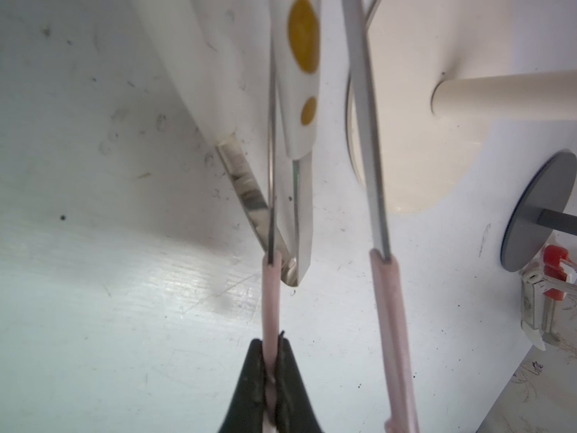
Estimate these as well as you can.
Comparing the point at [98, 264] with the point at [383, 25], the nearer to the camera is the point at [98, 264].
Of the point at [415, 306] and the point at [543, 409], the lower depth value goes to the point at [415, 306].
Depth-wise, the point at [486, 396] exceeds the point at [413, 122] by 382mm.
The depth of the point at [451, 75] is 155mm.
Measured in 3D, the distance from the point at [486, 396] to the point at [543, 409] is 221mm.
